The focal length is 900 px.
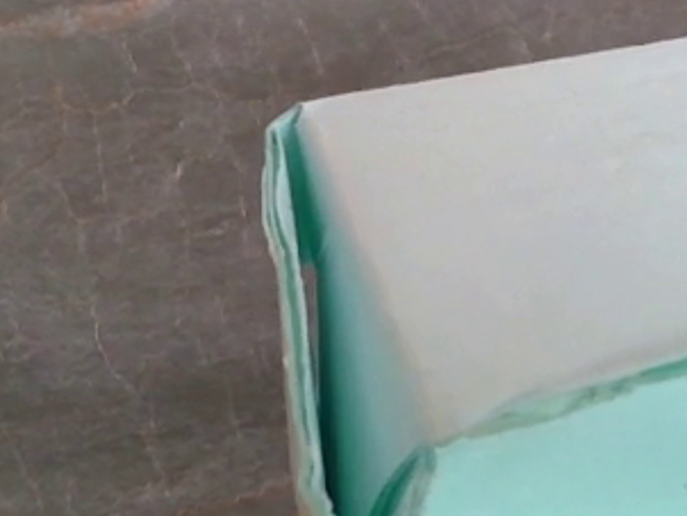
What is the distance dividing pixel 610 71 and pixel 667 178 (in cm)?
1.4

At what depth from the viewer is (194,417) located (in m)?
0.209

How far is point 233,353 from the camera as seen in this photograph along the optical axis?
220mm

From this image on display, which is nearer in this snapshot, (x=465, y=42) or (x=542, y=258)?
(x=542, y=258)

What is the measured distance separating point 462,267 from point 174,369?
0.159m

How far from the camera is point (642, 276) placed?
6.2 cm

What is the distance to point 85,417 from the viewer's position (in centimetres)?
20.0

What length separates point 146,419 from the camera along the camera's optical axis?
0.205 metres

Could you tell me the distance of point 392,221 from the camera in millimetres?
67

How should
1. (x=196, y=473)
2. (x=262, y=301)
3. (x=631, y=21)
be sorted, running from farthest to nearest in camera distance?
(x=631, y=21) → (x=262, y=301) → (x=196, y=473)

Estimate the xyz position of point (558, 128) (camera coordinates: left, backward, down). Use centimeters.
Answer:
(-1.8, -7.3, -1.1)

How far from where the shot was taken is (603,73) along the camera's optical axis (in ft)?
0.257

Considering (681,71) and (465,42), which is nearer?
(681,71)

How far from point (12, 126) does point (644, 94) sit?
18.7 centimetres

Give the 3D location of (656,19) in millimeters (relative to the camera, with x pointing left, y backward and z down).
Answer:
(-120, -341, -92)

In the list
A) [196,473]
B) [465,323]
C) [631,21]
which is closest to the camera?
[465,323]

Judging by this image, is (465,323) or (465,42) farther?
(465,42)

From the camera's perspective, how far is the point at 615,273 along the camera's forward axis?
0.062 meters

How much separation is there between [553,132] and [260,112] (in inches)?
7.46

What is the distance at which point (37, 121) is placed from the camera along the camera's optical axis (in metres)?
0.229

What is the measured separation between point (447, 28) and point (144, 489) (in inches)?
7.11

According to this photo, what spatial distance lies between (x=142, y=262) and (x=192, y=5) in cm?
8.7

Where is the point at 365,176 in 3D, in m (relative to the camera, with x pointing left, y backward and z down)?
(-0.002, -0.071, -0.006)
